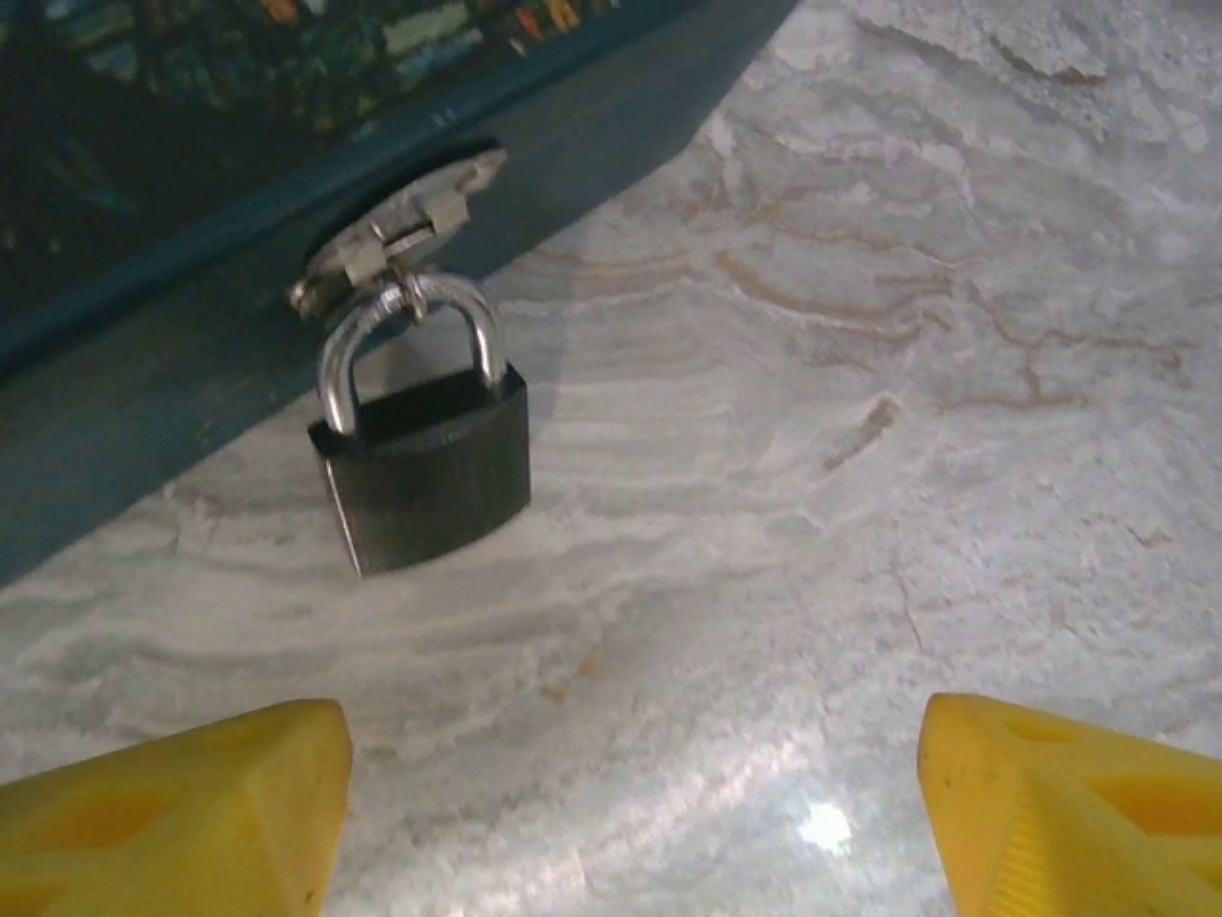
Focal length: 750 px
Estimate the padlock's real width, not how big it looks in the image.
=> 1.2 inches.
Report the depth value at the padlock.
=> 4.2 inches.
